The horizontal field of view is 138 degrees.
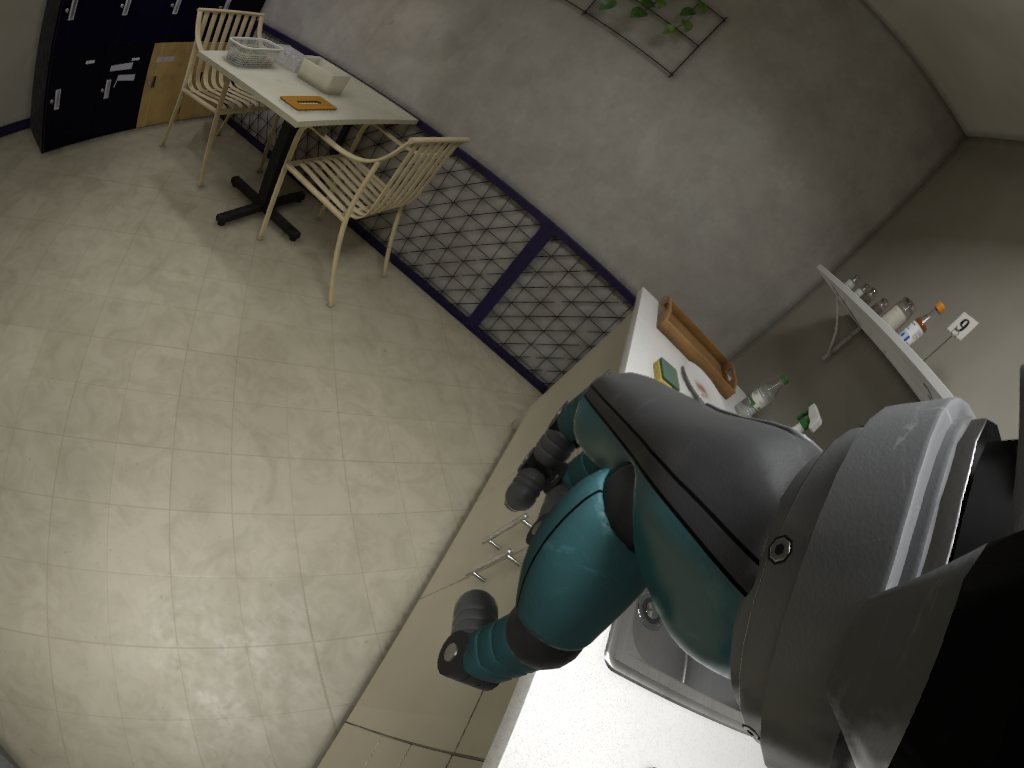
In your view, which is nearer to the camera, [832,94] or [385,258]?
[832,94]

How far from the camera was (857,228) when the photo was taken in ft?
4.42

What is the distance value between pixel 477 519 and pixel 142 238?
1.83 meters

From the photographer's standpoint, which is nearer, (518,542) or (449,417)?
(518,542)

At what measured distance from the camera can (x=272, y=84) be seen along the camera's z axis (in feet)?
3.89

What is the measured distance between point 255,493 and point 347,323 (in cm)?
89.5

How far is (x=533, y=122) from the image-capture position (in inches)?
64.78

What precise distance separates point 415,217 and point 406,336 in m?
0.66

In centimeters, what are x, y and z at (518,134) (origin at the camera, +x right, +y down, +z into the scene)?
(2.9, -112.4, 169.5)

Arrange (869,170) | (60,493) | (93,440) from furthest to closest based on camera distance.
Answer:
1. (869,170)
2. (93,440)
3. (60,493)

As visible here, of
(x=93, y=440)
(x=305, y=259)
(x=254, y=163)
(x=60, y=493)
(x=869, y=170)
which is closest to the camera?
(x=60, y=493)

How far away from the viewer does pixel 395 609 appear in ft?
3.87

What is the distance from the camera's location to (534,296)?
206.7 cm

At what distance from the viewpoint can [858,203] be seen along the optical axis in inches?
51.00

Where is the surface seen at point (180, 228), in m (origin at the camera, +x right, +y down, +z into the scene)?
(-1.523, -0.714, 1.450)

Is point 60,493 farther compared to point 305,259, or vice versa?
point 305,259

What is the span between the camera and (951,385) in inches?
25.82

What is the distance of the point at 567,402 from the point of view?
0.18 meters

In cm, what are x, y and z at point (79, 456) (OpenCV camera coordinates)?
(-127.9, 21.4, 78.1)

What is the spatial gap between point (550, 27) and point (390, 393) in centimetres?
174.2

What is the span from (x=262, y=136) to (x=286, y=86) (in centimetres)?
117.7

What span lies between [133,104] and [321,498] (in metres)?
2.54

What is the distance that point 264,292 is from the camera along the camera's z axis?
1.58m
